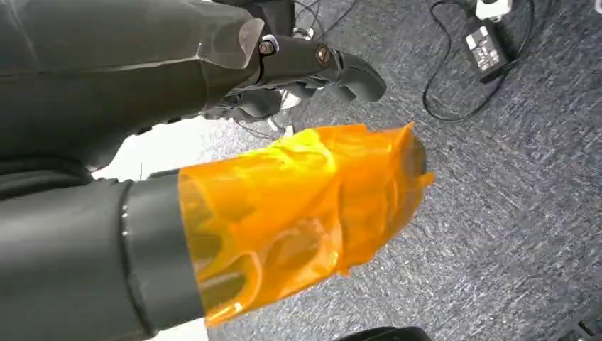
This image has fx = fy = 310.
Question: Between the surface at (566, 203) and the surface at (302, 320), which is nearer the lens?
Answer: surface at (566, 203)

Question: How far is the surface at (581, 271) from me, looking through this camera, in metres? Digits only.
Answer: 0.390

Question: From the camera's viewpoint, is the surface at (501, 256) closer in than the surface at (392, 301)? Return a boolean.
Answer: true

